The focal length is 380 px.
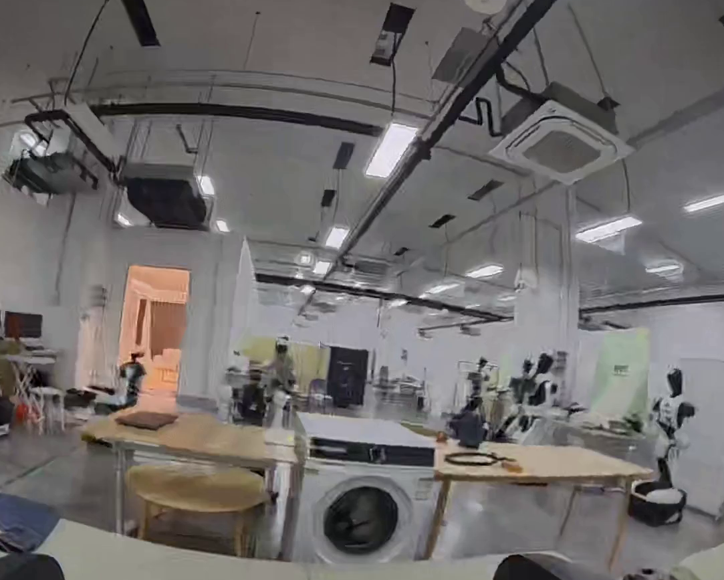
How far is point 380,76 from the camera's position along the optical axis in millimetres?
5185

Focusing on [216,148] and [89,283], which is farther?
[216,148]

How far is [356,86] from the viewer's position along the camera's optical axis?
537.6 cm

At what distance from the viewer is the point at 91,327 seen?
513.2 centimetres

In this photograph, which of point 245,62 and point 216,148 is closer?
point 245,62

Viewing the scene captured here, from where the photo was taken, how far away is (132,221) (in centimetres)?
612.5

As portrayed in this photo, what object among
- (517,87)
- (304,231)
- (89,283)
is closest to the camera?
(517,87)

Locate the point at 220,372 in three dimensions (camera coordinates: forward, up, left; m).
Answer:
(5.996, -1.372, 2.368)

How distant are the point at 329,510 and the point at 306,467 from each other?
0.817 ft

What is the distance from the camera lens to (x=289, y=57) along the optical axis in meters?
4.81

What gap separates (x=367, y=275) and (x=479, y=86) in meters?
6.53

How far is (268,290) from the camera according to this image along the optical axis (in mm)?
8631

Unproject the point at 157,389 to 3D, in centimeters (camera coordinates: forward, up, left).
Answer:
(570.2, -164.2, 349.2)

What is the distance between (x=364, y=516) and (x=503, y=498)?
2.81 metres

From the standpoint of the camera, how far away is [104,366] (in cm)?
536.7

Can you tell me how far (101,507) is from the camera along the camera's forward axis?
1.75 meters

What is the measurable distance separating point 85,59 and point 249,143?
11.848ft

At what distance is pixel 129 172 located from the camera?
4670 mm

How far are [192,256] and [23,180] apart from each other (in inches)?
126.48

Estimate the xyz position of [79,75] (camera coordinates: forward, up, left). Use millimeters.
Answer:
(4340, 3715, 4035)

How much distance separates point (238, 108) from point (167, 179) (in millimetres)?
1647

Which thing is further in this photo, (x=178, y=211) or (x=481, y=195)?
(x=481, y=195)

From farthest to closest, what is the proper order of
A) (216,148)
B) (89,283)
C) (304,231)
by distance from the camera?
1. (304,231)
2. (216,148)
3. (89,283)
